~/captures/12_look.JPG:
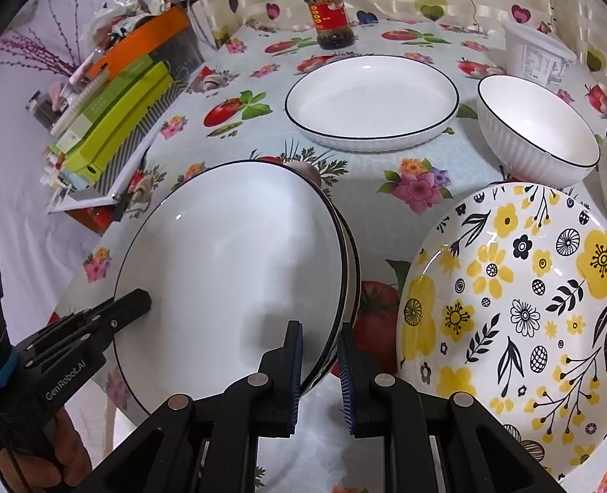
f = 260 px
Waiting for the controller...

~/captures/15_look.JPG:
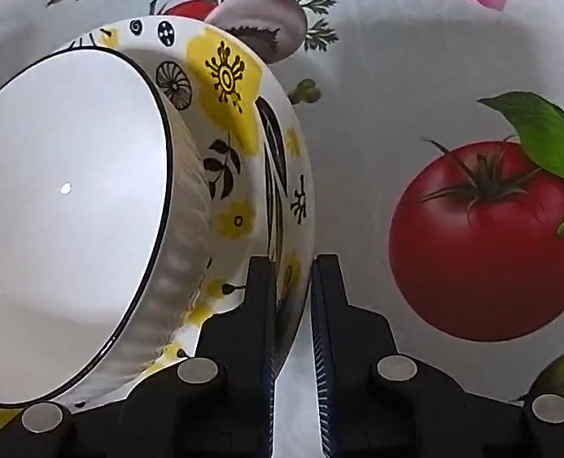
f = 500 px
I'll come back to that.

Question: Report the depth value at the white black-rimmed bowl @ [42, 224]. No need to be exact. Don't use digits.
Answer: six inches

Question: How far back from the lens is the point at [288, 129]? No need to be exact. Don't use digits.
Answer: five inches

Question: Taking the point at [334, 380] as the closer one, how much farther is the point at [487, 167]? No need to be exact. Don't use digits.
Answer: three inches

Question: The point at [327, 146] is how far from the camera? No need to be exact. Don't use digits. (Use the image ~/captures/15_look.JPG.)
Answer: seven inches

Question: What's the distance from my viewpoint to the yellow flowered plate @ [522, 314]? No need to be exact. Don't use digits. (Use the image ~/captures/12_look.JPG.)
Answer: five inches

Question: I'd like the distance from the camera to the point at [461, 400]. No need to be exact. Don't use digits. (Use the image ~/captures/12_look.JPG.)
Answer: two inches

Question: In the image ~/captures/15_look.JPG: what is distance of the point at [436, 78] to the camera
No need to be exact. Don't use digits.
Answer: seven inches

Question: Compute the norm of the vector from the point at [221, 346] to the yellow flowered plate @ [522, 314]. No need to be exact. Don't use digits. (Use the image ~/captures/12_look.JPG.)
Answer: eight inches

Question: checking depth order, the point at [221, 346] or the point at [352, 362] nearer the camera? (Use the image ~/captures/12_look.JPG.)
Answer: the point at [352, 362]

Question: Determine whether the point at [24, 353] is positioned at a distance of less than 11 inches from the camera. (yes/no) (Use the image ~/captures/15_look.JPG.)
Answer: yes

